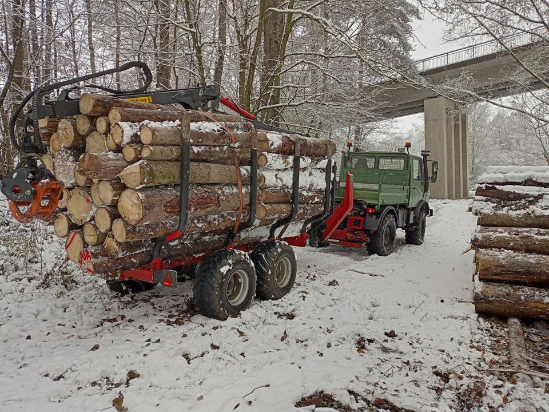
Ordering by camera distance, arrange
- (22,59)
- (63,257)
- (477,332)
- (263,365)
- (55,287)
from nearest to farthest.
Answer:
(263,365) → (477,332) → (55,287) → (63,257) → (22,59)

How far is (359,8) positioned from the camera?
10039 mm

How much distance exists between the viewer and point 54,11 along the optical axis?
9.41m

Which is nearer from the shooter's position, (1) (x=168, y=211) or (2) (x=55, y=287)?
(1) (x=168, y=211)

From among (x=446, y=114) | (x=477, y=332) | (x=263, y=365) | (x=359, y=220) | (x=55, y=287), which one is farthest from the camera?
(x=446, y=114)

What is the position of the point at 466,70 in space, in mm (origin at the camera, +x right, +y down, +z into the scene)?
(9972, -7038, 19125)

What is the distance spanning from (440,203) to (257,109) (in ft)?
51.0

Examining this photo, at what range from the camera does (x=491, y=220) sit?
538 cm

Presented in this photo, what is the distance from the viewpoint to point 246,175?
4.85 metres

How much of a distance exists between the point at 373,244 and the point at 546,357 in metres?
4.64

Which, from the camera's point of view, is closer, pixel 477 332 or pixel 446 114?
pixel 477 332

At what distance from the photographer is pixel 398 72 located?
7.79 metres

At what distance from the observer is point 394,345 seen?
390cm

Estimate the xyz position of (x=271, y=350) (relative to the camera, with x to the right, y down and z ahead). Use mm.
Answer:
(-26, 1485, 3795)

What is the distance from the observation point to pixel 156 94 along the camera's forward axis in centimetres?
459

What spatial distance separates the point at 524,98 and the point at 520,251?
7.16m

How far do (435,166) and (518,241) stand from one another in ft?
19.9

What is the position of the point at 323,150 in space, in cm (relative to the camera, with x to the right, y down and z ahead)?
(86, -98, 646)

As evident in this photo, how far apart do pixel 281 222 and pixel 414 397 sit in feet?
10.8

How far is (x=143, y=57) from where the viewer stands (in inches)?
377

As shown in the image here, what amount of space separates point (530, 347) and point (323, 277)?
3142 millimetres

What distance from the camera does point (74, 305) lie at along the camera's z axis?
4.79 metres
